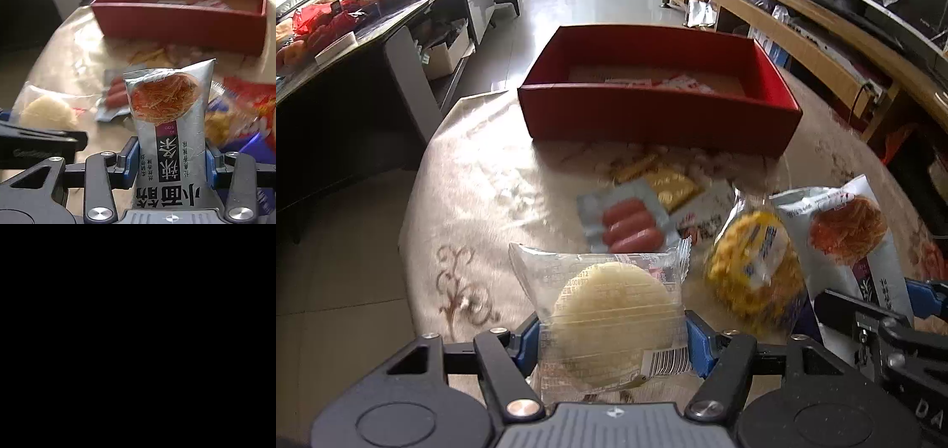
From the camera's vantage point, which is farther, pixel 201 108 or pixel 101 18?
pixel 101 18

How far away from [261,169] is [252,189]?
2.1cm

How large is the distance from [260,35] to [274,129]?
0.404ft

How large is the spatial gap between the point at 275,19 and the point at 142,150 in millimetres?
343

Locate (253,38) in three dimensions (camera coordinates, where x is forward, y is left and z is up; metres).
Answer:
(0.272, -0.148, 0.094)

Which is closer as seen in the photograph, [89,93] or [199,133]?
[199,133]

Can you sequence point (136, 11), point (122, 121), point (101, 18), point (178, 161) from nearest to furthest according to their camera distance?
point (178, 161), point (122, 121), point (136, 11), point (101, 18)

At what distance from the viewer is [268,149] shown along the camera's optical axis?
0.659 feet

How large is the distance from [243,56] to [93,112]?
21.8cm

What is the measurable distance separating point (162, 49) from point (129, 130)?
0.136m

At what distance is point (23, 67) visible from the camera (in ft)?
2.922

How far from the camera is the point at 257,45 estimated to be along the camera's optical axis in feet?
0.914

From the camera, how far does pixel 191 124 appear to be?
123 millimetres

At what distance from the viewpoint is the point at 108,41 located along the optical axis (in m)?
0.396

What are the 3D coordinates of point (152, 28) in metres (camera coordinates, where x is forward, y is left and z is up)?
(0.341, -0.020, 0.125)

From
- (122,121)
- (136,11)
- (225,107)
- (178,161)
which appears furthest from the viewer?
(136,11)

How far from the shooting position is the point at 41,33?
0.695m

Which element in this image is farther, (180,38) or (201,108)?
(180,38)

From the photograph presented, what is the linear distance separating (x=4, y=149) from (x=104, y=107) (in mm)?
202

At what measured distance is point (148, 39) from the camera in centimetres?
36.5

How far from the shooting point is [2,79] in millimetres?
893

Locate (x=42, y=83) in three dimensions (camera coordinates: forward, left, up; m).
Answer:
(0.379, 0.162, 0.045)

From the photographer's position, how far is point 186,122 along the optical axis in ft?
0.407
